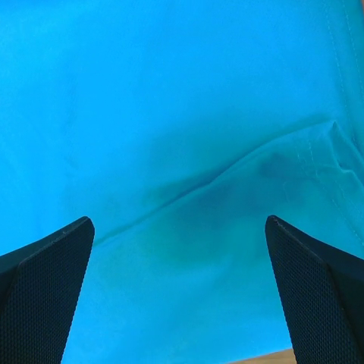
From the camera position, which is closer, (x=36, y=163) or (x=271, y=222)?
(x=271, y=222)

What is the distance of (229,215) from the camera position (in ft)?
0.618

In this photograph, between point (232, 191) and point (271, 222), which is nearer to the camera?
point (271, 222)

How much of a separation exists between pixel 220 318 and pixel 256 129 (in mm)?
129

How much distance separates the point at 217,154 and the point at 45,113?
0.400ft

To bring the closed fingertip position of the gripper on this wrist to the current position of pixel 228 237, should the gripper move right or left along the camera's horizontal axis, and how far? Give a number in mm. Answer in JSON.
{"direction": "right", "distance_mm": 32}

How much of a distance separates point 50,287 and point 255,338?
0.152m

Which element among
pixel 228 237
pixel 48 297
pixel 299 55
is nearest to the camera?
pixel 48 297

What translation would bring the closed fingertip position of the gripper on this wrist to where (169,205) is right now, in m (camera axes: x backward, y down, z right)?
(-0.048, -0.005, -0.006)

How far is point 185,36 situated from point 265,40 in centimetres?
4.6

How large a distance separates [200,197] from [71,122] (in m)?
0.101

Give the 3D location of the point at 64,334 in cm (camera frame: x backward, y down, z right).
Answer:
(-11.5, 5.9, -4.5)

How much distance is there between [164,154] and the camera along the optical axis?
191 mm

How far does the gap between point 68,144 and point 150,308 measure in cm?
13.0

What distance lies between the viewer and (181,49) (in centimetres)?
17.7

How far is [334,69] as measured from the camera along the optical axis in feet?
0.524

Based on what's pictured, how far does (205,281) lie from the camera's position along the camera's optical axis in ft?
0.658

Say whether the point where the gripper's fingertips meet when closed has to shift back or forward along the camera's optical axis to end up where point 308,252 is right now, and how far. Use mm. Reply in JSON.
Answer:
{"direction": "back", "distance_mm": 55}

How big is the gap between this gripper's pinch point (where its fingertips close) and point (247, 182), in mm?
57

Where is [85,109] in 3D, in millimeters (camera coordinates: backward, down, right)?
(-199, -48, -64)

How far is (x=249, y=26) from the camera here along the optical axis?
0.544 feet

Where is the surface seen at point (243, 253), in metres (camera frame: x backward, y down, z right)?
(-0.191, 0.046, 0.040)

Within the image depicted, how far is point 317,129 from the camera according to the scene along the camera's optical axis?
167 mm

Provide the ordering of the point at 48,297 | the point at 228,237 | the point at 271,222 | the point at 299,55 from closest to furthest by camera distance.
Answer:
the point at 48,297, the point at 271,222, the point at 299,55, the point at 228,237

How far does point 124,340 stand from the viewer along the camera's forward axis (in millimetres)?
225

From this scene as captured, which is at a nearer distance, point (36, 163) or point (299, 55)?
point (299, 55)

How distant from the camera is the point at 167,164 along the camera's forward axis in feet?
0.630
